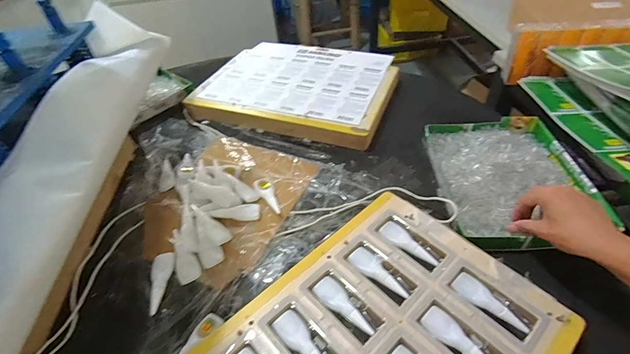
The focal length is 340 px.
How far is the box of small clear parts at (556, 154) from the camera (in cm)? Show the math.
Edge pixels: (424, 126), (623, 228)
True size ≈ 36.1 cm
Size in the image = √((623 − 424)² + (228 − 126)²) = 224 px
Depth = focal length × true size ÷ size in the image = 340 × 36.1 ÷ 224 = 54.8 cm
